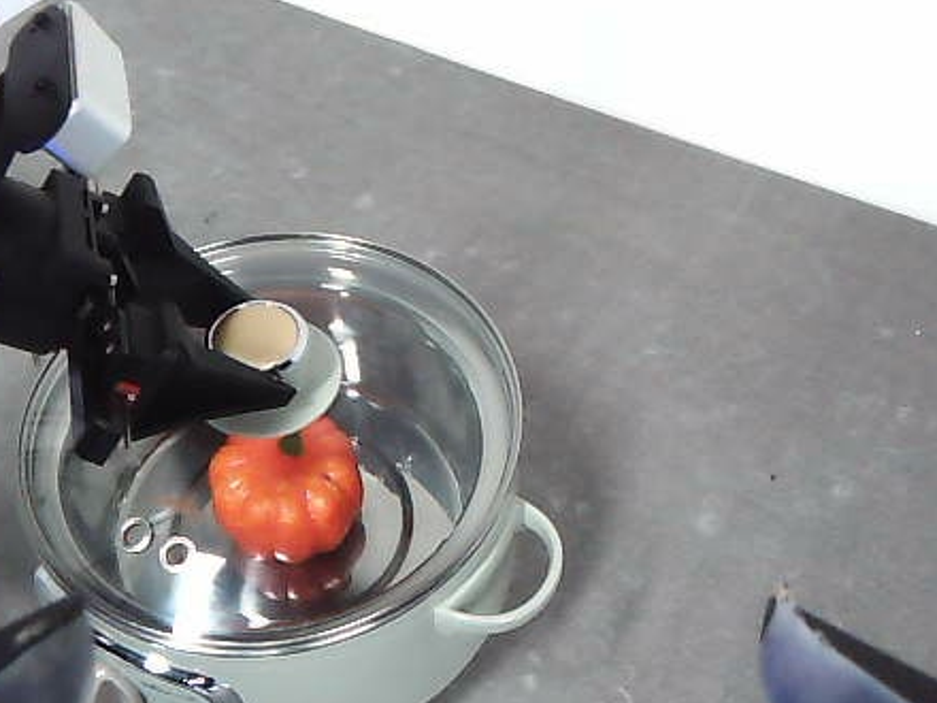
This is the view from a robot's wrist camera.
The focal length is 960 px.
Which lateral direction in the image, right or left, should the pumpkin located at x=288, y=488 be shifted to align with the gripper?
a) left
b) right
b) right
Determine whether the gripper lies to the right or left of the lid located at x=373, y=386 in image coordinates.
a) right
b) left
a) right
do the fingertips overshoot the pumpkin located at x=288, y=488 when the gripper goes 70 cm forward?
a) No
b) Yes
b) Yes
